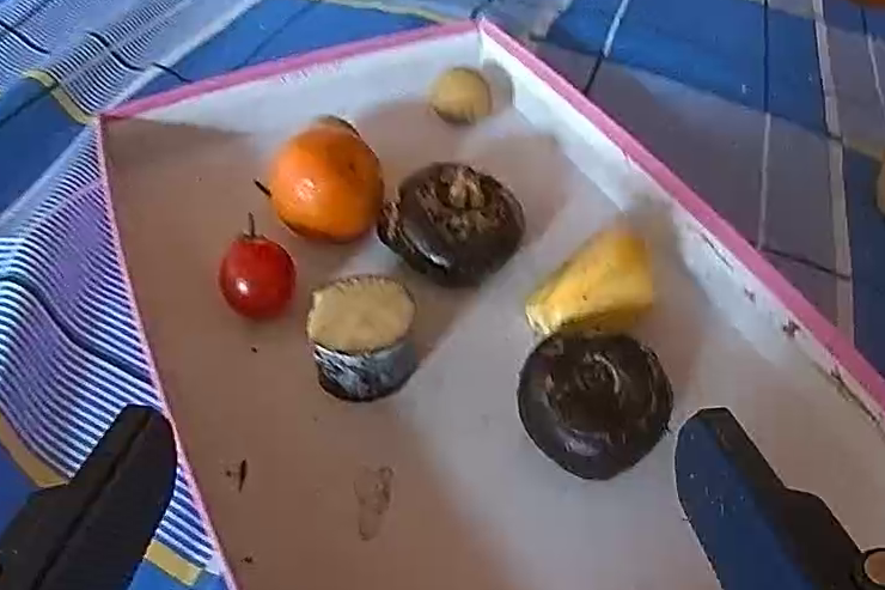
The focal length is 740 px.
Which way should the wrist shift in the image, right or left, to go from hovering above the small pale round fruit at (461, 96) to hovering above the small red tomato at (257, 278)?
left
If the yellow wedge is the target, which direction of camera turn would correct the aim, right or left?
right
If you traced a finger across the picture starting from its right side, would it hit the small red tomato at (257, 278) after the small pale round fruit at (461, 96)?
yes
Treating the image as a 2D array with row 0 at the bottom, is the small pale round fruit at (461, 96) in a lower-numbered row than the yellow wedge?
no
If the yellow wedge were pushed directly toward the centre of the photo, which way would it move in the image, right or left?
left
